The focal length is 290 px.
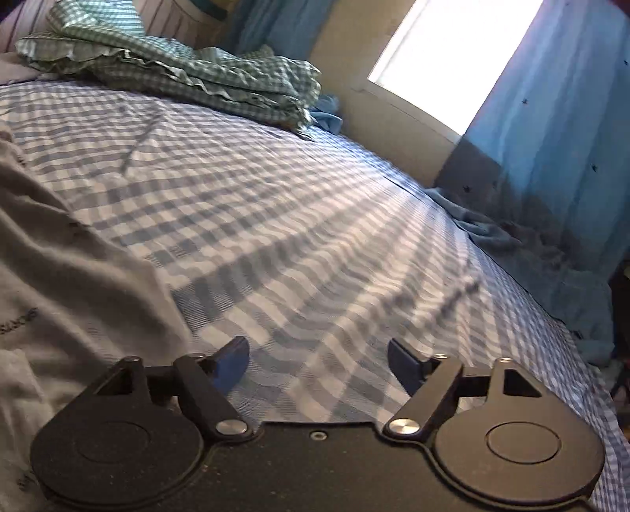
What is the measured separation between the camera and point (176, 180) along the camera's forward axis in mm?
274

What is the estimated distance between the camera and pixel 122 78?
0.440 m

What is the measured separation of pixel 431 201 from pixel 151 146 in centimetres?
84.4

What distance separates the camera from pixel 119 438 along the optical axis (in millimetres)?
41

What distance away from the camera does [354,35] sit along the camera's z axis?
3.254ft

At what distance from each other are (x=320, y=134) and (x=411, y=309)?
809 mm

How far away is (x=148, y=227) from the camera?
20.1 centimetres

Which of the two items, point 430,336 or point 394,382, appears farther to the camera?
point 430,336

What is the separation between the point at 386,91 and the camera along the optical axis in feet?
3.467

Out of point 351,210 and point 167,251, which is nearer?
point 167,251

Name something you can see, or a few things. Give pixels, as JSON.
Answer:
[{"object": "pants", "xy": [59, 276]}]

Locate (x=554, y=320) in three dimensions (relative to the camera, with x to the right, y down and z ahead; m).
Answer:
(0.689, 0.145, 0.653)

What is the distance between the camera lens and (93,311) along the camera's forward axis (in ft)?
0.356

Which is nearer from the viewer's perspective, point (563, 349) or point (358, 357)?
point (358, 357)

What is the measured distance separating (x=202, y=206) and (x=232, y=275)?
98 millimetres

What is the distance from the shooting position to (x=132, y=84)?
0.461 m

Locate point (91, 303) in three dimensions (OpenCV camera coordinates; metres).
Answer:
(-0.108, 0.015, 0.109)

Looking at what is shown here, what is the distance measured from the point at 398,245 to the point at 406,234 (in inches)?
3.20
